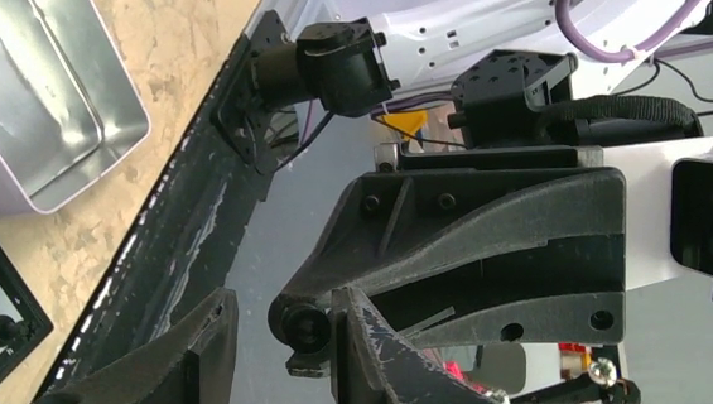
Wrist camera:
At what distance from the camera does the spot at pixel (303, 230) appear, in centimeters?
65.0 cm.
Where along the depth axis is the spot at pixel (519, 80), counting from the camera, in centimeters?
33.4 cm.
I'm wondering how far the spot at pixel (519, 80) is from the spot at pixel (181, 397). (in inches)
11.9 in.
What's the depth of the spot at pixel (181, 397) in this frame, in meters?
0.077 m.
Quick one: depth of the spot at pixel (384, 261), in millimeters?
175 mm.
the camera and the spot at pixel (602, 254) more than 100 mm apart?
Yes.
